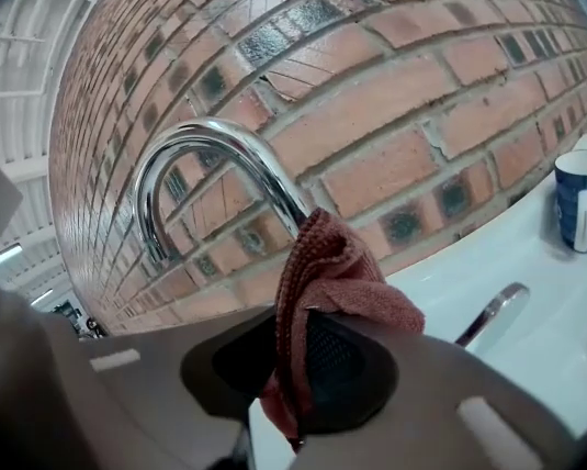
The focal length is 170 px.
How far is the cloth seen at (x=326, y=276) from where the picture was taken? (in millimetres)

I'd estimate 89 millimetres.

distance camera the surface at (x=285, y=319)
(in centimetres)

It's 9.0 centimetres away.

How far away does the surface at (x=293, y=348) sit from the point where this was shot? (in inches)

Somewhere near 3.5 inches.

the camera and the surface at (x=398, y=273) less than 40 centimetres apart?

yes

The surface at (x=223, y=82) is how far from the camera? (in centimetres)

13.7 centimetres, roughly.

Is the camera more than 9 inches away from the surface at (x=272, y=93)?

no

